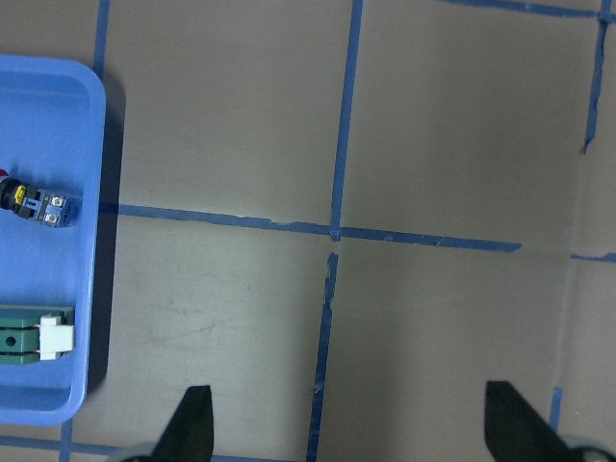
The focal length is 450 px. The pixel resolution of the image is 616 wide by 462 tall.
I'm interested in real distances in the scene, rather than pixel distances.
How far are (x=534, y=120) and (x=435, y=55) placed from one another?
0.383ft

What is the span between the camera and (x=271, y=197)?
1.427 ft

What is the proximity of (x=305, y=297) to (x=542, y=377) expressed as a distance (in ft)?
0.84

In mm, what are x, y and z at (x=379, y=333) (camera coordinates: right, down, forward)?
(69, 101, 448)

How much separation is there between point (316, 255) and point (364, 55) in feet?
0.65

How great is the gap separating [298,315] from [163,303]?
5.28 inches

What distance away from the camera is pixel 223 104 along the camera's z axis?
42.7cm

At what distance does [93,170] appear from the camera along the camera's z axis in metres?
0.40

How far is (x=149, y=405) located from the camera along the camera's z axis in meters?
0.45

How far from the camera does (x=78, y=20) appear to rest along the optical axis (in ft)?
1.36

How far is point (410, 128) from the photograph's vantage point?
43.4 centimetres

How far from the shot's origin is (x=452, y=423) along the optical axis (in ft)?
1.50

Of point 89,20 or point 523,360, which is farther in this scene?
point 523,360

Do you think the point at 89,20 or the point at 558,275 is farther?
the point at 558,275

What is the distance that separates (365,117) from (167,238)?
0.22 m

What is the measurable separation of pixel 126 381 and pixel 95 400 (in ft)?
0.12

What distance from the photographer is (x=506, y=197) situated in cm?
44.2

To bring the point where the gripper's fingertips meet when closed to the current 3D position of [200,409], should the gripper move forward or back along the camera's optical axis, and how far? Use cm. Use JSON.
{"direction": "back", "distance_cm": 2.9}

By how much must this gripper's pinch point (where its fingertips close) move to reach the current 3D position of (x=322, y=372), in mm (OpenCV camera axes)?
(0, 84, 289)

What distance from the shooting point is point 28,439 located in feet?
1.47

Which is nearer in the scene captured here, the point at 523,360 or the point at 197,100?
the point at 197,100

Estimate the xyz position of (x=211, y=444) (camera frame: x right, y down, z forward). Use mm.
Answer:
(-32, 68, 144)

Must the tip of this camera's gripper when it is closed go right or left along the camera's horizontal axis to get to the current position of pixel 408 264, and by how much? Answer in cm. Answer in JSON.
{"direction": "right", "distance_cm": 8.5}

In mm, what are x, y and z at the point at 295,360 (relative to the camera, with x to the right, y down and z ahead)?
(-16, 128, 448)

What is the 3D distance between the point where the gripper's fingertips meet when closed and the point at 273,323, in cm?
29.0
